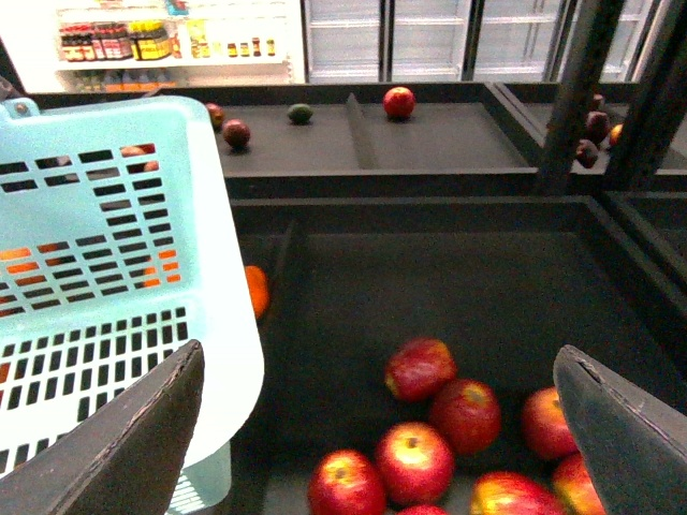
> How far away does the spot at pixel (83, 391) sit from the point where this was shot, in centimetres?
Approximately 36.4 centimetres.
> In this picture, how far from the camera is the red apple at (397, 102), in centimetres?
Approximately 111.0 centimetres.
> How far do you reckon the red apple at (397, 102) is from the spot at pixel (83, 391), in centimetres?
Approximately 98.3 centimetres.
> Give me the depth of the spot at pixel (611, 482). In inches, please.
Approximately 3.2 inches.
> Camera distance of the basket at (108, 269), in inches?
Approximately 15.5 inches.
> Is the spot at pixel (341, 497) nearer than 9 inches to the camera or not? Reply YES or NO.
NO.
